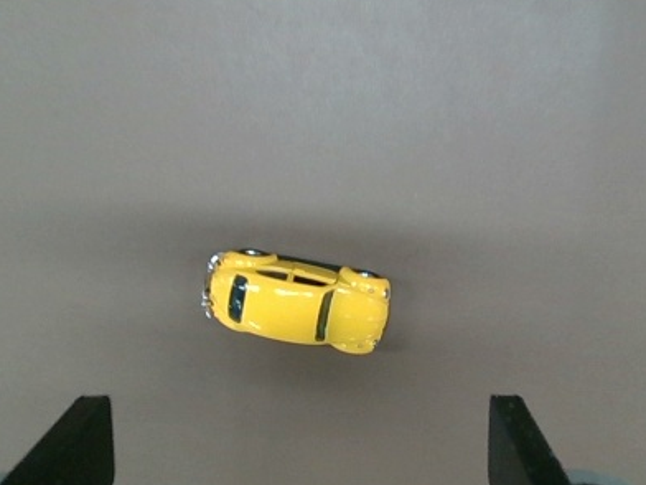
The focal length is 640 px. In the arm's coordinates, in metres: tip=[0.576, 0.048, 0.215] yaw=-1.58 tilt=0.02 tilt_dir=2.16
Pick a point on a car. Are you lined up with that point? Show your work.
Car: at (284, 299)
Spot straight below the gripper: (331, 235)
Gap right in the image ~ -0.026 m
Gap up in the image ~ -0.028 m
Image right, in the arm's axes = (cos(yaw), sin(yaw)) = (cos(-1.58), sin(-1.58)) = (-0.009, -1.000)
Image up, in the arm's axes = (-sin(yaw), cos(yaw)) = (1.000, -0.009)
Move = gap right * image right + gap up * image up = -0.026 * (-0.009, -1.000) + (-0.028) * (1.000, -0.009) = (-0.028, 0.026) m
Goal = tip + move = (0.576, 0.048) + (-0.028, 0.026) = (0.548, 0.074) m
Length of the move = sqrt((-0.028)**2 + 0.026**2) = 0.038 m
Lined up (within 0.02 m)? 0.038 >= 0.02, so no
